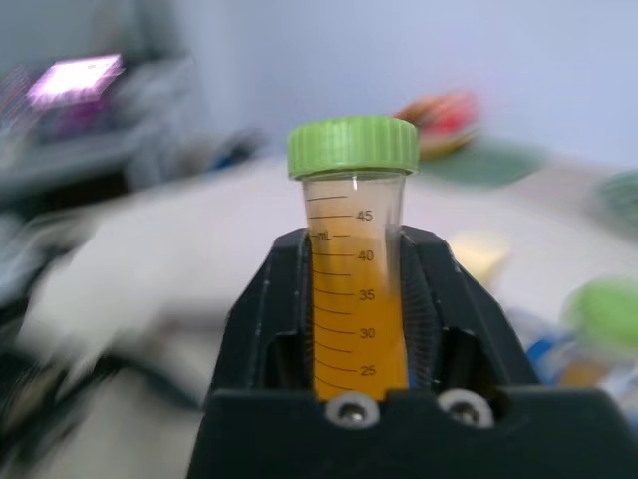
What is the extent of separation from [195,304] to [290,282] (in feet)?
1.21

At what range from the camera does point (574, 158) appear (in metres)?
0.59

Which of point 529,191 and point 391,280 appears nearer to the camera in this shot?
point 391,280

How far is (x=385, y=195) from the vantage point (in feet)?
0.31

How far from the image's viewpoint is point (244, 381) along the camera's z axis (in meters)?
0.07

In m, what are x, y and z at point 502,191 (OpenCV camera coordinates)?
(0.278, -0.071, 0.575)

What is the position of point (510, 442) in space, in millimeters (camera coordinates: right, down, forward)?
(25, 25, 48)

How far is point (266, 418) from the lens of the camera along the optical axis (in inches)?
2.18

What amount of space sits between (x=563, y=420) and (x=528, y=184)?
61.7 centimetres

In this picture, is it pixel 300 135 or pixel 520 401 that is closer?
pixel 520 401

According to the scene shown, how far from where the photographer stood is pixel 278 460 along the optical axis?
5.0 cm

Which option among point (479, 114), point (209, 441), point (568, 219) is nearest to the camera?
point (209, 441)

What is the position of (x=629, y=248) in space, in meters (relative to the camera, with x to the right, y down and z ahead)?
(0.323, 0.010, 0.397)

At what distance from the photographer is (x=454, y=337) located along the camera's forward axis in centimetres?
6.8

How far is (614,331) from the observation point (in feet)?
0.51

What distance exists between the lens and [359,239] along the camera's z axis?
0.09 meters

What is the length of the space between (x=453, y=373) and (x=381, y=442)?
0.081 feet

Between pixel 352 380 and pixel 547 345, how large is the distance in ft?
0.65

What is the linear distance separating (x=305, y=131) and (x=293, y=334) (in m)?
0.05

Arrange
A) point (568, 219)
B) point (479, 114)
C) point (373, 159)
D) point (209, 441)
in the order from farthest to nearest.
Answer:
point (479, 114) → point (568, 219) → point (373, 159) → point (209, 441)

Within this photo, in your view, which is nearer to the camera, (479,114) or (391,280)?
(391,280)

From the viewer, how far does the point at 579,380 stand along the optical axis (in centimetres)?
18.7
